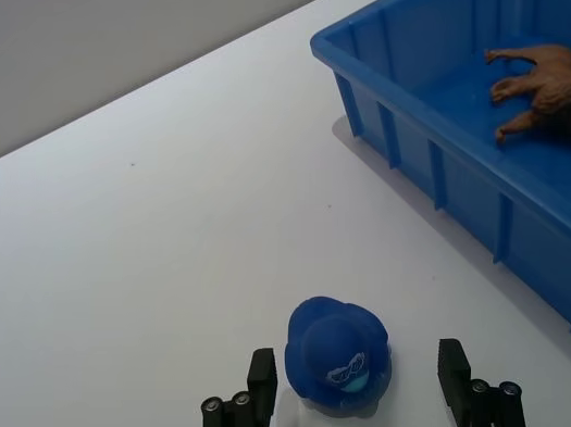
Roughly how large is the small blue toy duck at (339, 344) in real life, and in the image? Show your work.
True span ~ 4.2 cm
Edges: (331, 411), (345, 303)
Apparent span = sqrt((345 - 331)**2 + (411 - 303)**2) = 109 px
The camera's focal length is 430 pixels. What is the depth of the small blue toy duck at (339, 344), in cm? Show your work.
Distance = focal length * true span / apparent span = 430 * 4.2 / 109 = 16.6 cm
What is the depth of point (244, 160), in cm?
31.2
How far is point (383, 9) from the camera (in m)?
0.264
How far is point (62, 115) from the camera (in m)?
0.435
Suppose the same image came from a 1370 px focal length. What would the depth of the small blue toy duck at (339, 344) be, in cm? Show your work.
Distance = focal length * true span / apparent span = 1370 * 4.2 / 109 = 52.8 cm
